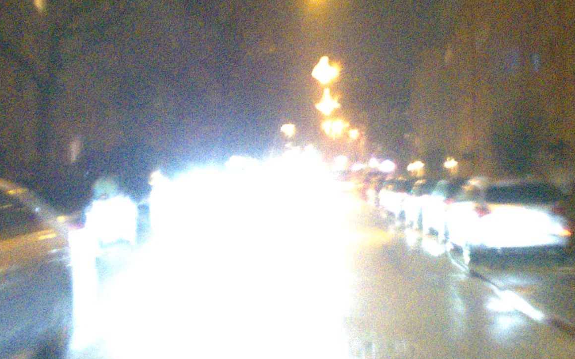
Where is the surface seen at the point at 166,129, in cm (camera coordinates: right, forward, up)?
(-777, 5263, 310)

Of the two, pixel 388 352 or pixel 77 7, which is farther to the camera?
pixel 77 7

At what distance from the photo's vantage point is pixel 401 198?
2966 cm

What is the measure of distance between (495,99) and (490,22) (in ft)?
16.2

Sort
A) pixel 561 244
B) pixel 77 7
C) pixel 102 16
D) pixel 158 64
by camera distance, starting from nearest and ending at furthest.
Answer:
pixel 561 244 < pixel 102 16 < pixel 77 7 < pixel 158 64

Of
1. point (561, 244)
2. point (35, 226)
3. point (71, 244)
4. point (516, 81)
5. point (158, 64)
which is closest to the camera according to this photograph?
point (35, 226)

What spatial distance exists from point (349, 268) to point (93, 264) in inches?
261

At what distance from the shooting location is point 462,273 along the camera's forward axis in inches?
519

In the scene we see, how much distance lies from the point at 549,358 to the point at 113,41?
2471 cm

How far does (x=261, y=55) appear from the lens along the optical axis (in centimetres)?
2950

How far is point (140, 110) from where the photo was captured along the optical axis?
40.0 meters

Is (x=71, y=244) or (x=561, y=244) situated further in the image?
(x=561, y=244)

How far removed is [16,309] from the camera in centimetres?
546

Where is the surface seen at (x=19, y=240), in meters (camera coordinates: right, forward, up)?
(-1.73, 5.39, -0.38)

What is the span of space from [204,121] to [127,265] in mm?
39470

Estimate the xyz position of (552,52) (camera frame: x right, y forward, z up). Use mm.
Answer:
(15000, 43971, 6878)

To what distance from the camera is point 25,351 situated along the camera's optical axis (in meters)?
5.63

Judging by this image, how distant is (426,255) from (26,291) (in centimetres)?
1067

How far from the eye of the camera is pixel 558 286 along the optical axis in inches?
418

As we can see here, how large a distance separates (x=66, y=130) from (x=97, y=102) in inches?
319

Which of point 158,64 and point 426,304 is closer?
point 426,304

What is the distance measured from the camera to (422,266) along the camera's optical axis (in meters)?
13.5

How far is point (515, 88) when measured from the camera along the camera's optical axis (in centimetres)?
5206
